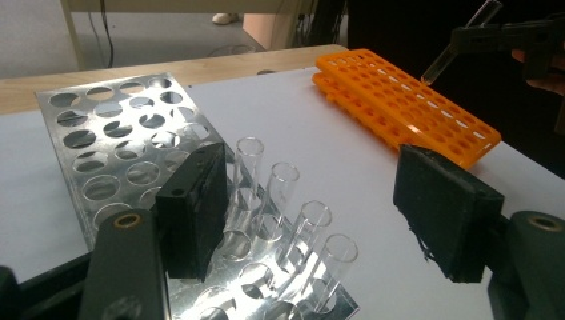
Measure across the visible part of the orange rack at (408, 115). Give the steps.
Actual size ≈ 24.1 cm
Edge pixels: (319, 59), (478, 160)
Size in the image = √((478 − 319)² + (160 − 59)²) = 188 px
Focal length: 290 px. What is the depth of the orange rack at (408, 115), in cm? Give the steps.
Distance = focal length × actual size / size in the image = 290 × 24.1 / 188 = 37.2 cm
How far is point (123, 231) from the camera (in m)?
0.064
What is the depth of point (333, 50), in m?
0.627
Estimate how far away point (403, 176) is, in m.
0.101
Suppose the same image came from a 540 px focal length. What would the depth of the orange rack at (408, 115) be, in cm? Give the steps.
Distance = focal length × actual size / size in the image = 540 × 24.1 / 188 = 69.2 cm
